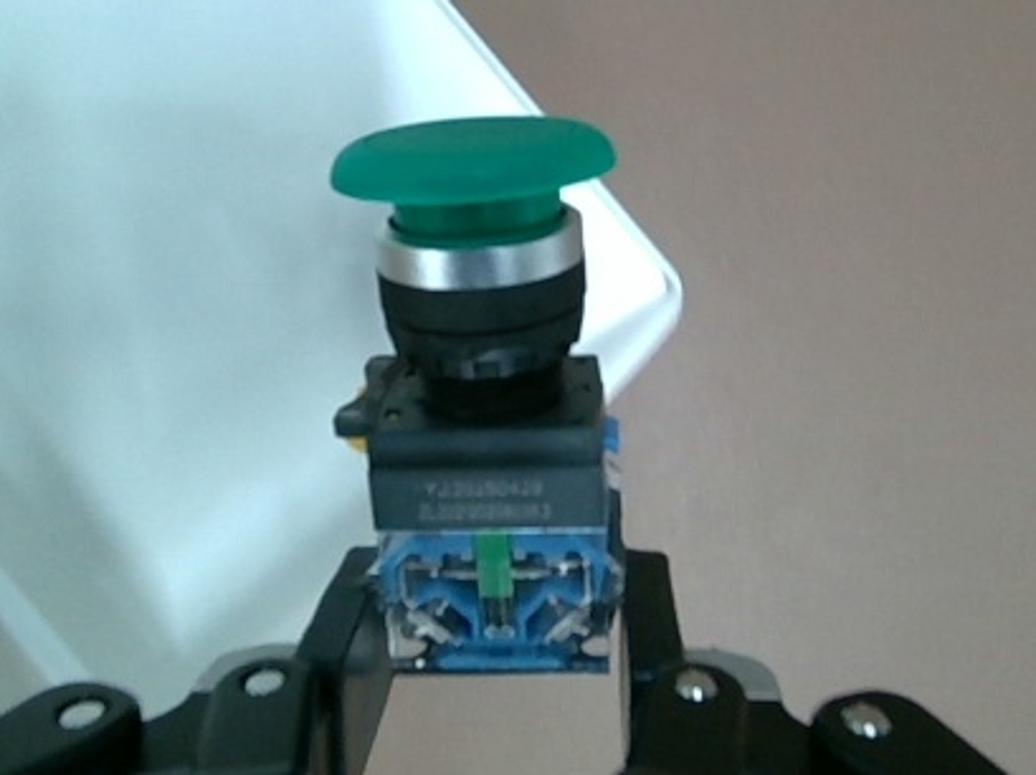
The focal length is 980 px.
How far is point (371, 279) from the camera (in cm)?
31.1
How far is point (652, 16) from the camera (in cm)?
39.1
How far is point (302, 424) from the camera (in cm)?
30.9
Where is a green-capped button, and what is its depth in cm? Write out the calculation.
Position in the image: (477, 181)
Opposite edges: (333, 181), (581, 181)
Apparent span = 581 - 333 = 248 px
True span ≈ 3.2 cm
Depth = focal length * true span / apparent span = 980 * 3.2 / 248 = 12.6 cm
